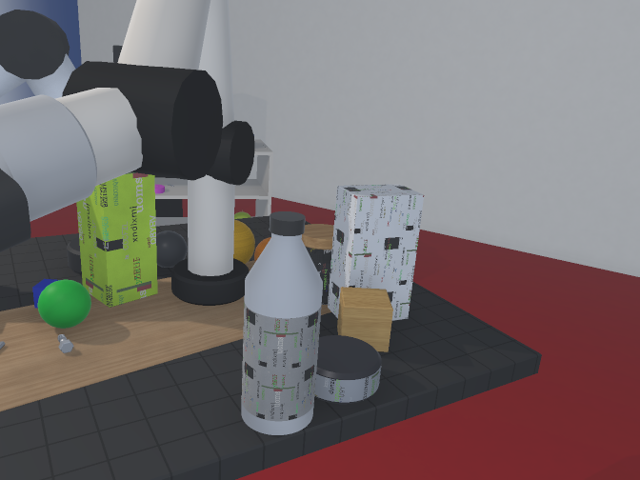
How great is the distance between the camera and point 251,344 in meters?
0.475

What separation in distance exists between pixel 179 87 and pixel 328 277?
16.15 inches

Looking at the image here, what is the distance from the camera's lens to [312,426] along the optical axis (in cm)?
50.9

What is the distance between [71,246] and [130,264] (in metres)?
0.157

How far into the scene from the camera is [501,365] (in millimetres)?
637

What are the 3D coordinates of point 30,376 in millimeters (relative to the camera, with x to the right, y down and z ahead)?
(-290, 137, 553)

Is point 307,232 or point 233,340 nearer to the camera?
point 233,340

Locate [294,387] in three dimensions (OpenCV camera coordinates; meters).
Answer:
(-0.022, 0.129, 0.482)

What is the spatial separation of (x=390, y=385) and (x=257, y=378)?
0.167m

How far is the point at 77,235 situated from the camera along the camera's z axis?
0.960 m

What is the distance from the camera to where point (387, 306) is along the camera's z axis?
2.081ft

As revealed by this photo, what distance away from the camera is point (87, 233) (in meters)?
0.710

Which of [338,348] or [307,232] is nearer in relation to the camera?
[338,348]

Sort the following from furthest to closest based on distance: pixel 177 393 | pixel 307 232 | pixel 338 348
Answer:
pixel 307 232 → pixel 338 348 → pixel 177 393

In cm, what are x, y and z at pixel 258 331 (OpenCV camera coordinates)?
(-5.2, 7.8, 46.6)

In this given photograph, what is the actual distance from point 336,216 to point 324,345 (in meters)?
0.187

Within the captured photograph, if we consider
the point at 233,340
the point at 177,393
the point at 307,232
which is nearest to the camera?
the point at 177,393

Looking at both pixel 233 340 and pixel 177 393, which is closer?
pixel 177 393

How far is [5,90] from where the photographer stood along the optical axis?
714mm

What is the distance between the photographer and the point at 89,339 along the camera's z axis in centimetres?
62.9

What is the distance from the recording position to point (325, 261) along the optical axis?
732mm

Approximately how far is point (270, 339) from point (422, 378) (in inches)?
8.47

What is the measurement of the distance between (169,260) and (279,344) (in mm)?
411
